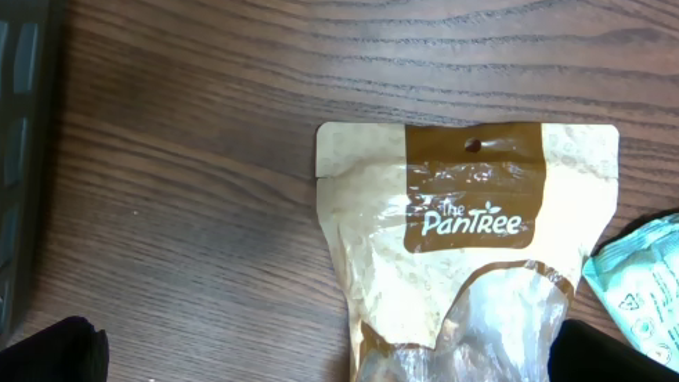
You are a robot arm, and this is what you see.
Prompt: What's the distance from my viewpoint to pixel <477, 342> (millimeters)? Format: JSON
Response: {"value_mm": 241}

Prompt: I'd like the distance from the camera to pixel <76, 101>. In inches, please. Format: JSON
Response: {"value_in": 8.3}

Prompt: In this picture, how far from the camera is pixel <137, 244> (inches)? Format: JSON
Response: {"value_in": 9.2}

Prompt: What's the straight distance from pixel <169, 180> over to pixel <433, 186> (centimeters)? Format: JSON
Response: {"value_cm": 13.2}

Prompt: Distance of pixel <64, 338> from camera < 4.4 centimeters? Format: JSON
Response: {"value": false}

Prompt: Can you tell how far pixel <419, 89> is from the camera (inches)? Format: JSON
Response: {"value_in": 8.8}

